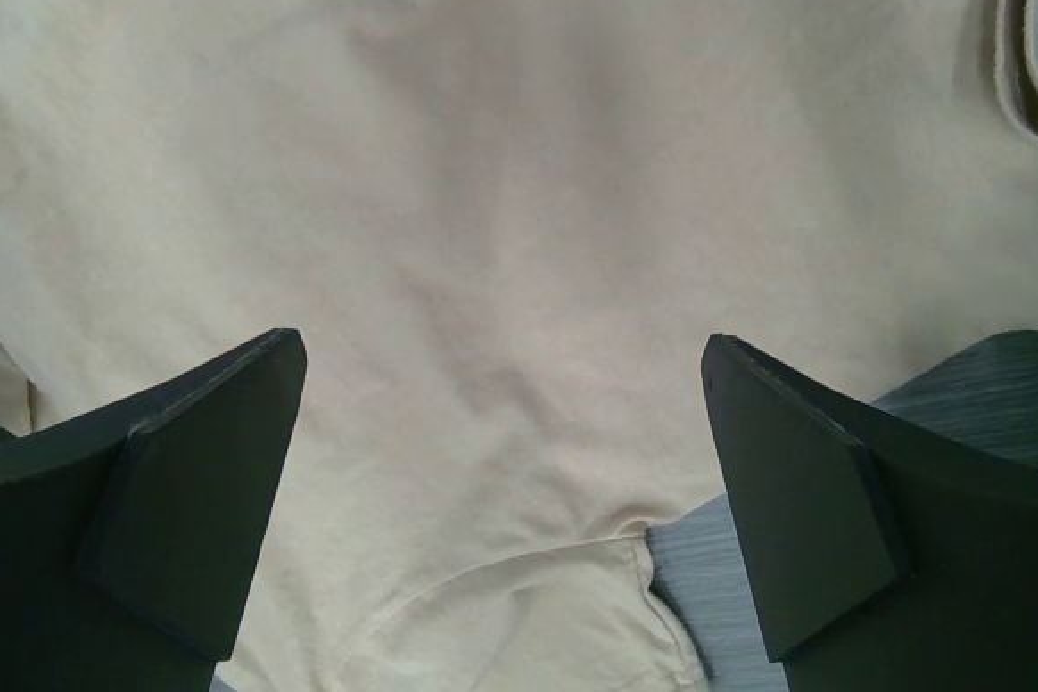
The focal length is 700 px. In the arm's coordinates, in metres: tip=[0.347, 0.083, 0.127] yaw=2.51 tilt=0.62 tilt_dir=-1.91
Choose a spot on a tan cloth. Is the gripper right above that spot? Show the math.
Tan cloth: at (514, 116)
Where the gripper would land: (565, 228)
Offset right in the image: about -0.018 m
Offset up in the image: about 0.039 m
Image right, in the arm's axes = (cos(yaw), sin(yaw)) = (cos(2.51), sin(2.51)) = (-0.807, 0.590)
Image up, in the arm's axes = (-sin(yaw), cos(yaw)) = (-0.590, -0.807)
Move = offset right * image right + offset up * image up = -0.018 * (-0.807, 0.590) + 0.039 * (-0.590, -0.807) = (-0.008, -0.042) m
Goal = tip + move = (0.347, 0.083) + (-0.008, -0.042) = (0.339, 0.041) m
Distance to move = sqrt((-0.008)^2 + (-0.042)^2) = 0.043 m
Lined up (within 0.02 m)? 0.043 >= 0.02, so no
